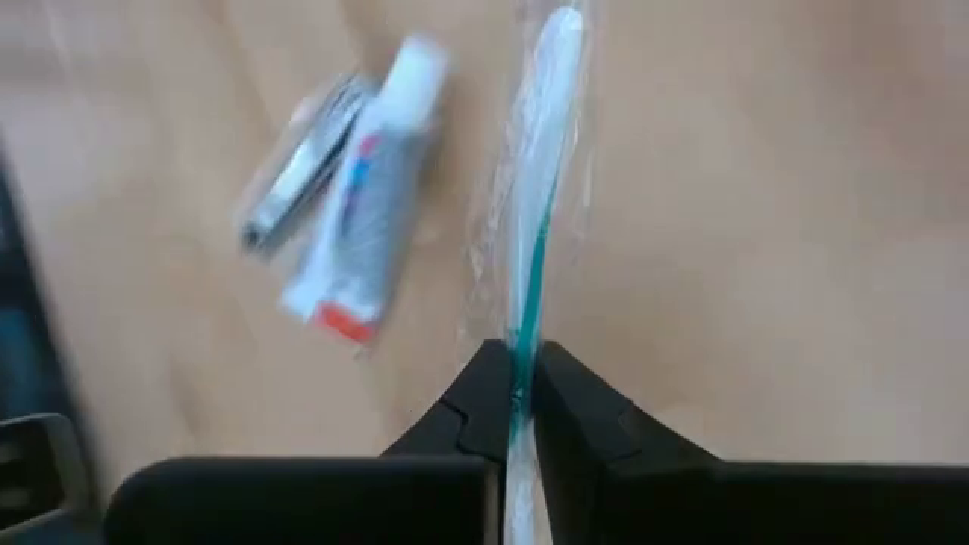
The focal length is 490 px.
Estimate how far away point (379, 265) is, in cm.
15.8
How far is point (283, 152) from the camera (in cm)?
18.6
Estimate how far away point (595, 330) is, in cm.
14.8
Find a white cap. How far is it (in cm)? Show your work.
Position in the image: (409, 96)
Edge pixels: (389, 73), (440, 93)
Apparent size = sqrt((440 - 389)**2 + (93 - 73)**2) = 55 px
True size ~ 1.7 cm
Distance = focal length * true size / apparent size = 490 * 1.7 / 55 = 15.1 cm
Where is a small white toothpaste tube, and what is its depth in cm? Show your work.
Position in the image: (338, 292)
Edge pixels: (324, 324), (441, 50)
Apparent size = sqrt((441 - 324)**2 + (324 - 50)**2) = 298 px
True size ~ 10.3 cm
Distance = focal length * true size / apparent size = 490 * 10.3 / 298 = 16.9 cm
